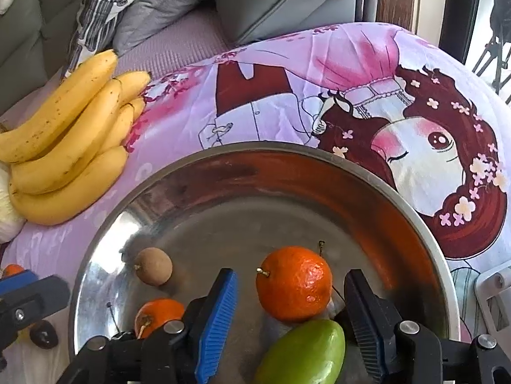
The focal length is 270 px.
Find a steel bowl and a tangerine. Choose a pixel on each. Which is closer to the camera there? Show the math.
Steel bowl: pixel (225, 205), depth ≈ 19.4 cm
Tangerine: pixel (294, 279), depth ≈ 12.6 cm
Depths: 12.6 < 19.4
Answer: tangerine
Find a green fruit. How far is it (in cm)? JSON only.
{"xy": [301, 366], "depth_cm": 10.8}
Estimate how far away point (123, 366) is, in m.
0.059
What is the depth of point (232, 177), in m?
0.189
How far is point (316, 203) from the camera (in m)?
0.181
